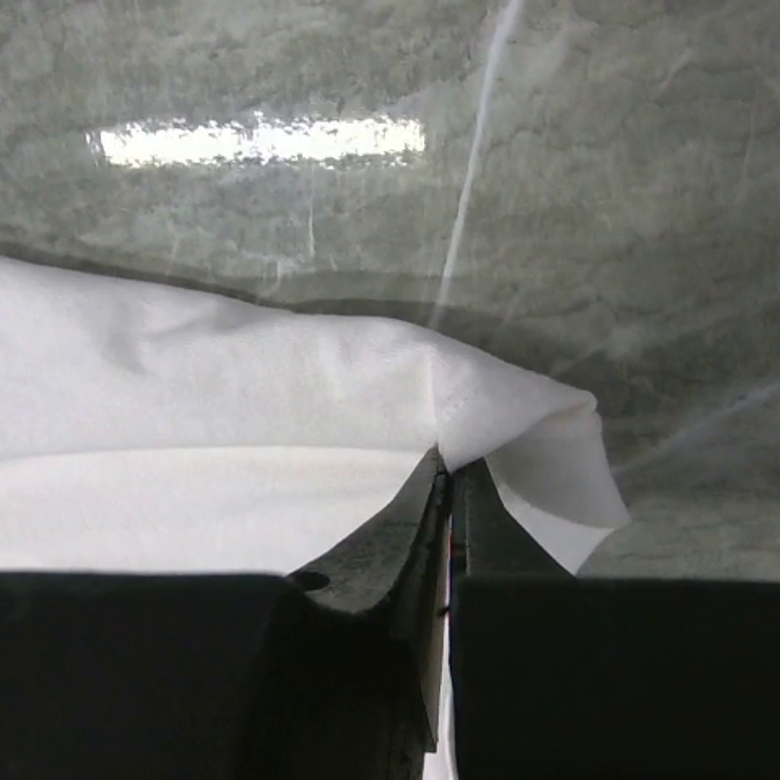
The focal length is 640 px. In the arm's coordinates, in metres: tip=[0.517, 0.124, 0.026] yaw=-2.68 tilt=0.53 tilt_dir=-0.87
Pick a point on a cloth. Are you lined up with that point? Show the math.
Cloth: pixel (137, 426)
Going straight down, the gripper lands at: (460, 450)
Gap right in the image ≈ -0.080 m
Gap up in the image ≈ 0.005 m
Image right, in the arm's axes = (cos(yaw), sin(yaw)) = (cos(-2.68), sin(-2.68)) = (-0.895, -0.445)
Image up, in the arm's axes = (-sin(yaw), cos(yaw)) = (0.445, -0.895)
Move = gap right * image right + gap up * image up = -0.080 * (-0.895, -0.445) + 0.005 * (0.445, -0.895) = (0.074, 0.031) m
Target = tip + move = (0.517, 0.124) + (0.074, 0.031) = (0.591, 0.155) m
Distance to move = sqrt(0.074^2 + 0.031^2) = 0.080 m
Lined up (within 0.02 m)? 0.080 >= 0.02, so no
